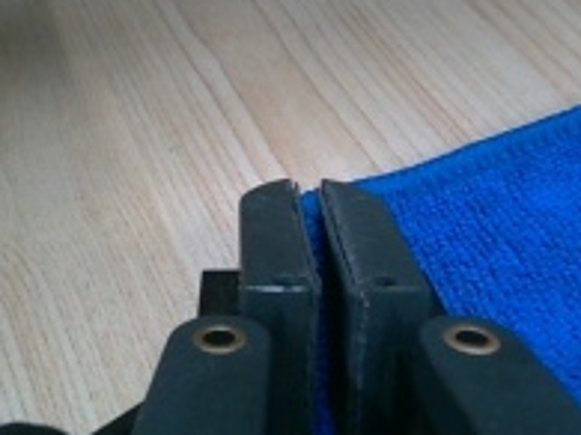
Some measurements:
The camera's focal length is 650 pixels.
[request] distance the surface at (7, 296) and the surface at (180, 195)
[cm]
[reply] approx. 4.2cm
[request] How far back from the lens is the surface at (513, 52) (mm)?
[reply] approx. 163mm
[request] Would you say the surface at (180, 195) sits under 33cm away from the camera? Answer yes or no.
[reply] yes
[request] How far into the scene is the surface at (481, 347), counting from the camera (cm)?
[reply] approx. 7.0cm
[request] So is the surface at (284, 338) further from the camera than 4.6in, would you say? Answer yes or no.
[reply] no
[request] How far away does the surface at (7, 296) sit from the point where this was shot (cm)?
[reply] approx. 13.2cm
